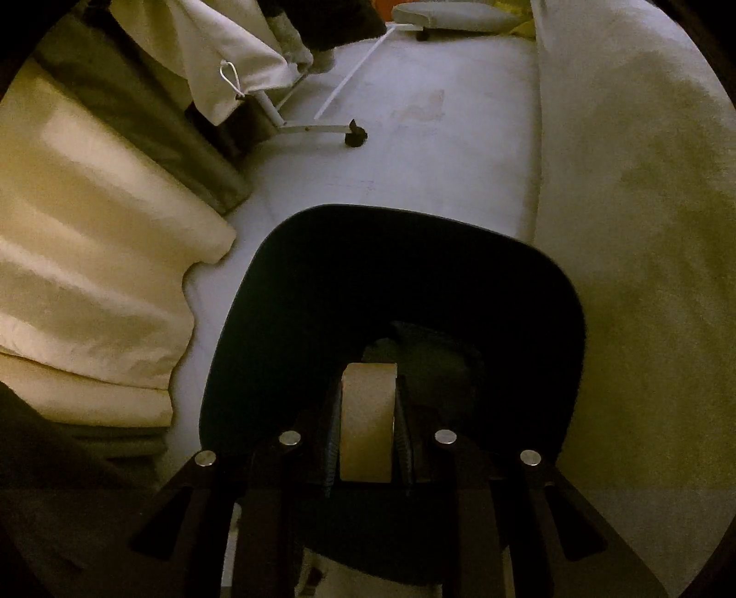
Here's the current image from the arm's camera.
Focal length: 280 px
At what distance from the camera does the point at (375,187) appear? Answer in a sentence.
The point at (375,187) has a depth from the camera of 0.504m.

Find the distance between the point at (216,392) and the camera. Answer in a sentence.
The point at (216,392) lies at roughly 0.173m from the camera.

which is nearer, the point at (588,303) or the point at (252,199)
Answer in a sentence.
Comparing the point at (588,303) with the point at (252,199), the nearer to the camera is the point at (588,303).

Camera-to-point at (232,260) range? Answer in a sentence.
The camera is separated from the point at (232,260) by 0.553m.

